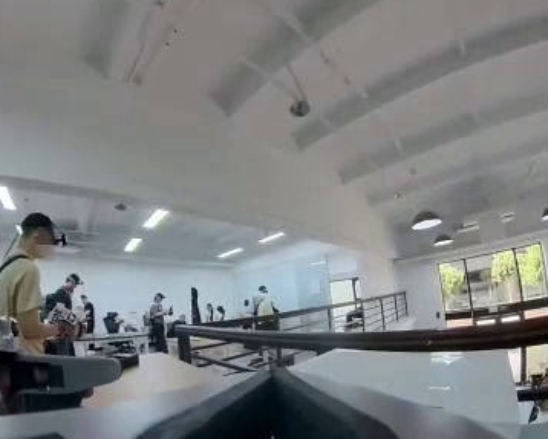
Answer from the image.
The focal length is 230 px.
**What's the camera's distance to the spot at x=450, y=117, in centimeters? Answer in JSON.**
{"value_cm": 323.7}

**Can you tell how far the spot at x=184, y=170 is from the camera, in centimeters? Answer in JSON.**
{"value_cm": 241.4}

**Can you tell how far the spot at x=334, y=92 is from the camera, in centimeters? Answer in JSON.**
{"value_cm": 302.6}

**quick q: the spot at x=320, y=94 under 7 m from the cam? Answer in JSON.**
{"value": true}

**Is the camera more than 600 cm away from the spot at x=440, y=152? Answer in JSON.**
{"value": false}

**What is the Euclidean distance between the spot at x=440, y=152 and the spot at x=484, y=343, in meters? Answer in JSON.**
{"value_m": 4.457}

